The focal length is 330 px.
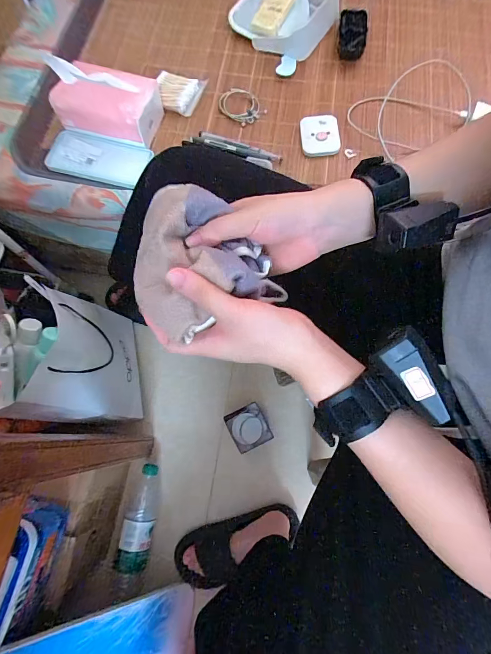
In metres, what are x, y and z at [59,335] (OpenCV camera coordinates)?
(-0.299, 0.014, 0.533)

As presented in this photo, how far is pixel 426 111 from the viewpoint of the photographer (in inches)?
23.27

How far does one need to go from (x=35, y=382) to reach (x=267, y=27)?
759mm

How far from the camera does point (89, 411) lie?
61.8 cm

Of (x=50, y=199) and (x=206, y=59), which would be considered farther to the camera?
(x=206, y=59)

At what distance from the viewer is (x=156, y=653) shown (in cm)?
58.1

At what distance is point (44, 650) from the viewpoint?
1.436 ft

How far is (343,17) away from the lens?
632 mm

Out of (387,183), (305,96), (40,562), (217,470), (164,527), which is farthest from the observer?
(217,470)

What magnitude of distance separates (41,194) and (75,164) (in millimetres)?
74

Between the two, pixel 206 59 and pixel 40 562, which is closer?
pixel 40 562

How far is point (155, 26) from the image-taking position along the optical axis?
26.25 inches

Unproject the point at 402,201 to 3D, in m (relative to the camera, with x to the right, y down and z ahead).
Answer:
(0.134, -0.107, 0.282)

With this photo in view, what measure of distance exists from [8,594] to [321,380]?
1.614 feet

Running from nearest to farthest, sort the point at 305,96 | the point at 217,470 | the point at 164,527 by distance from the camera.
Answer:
the point at 305,96 < the point at 164,527 < the point at 217,470

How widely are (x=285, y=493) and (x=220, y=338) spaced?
0.613 metres

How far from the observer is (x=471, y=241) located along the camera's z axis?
1.077 feet

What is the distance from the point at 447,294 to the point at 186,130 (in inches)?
19.52

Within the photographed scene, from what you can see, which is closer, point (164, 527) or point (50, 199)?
point (50, 199)

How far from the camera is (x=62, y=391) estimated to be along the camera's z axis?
22.24 inches

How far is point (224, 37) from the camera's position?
0.649m

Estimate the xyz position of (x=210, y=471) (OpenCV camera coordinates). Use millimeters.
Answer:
(-80, 328, 753)

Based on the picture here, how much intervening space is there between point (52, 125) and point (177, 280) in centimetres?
52.0
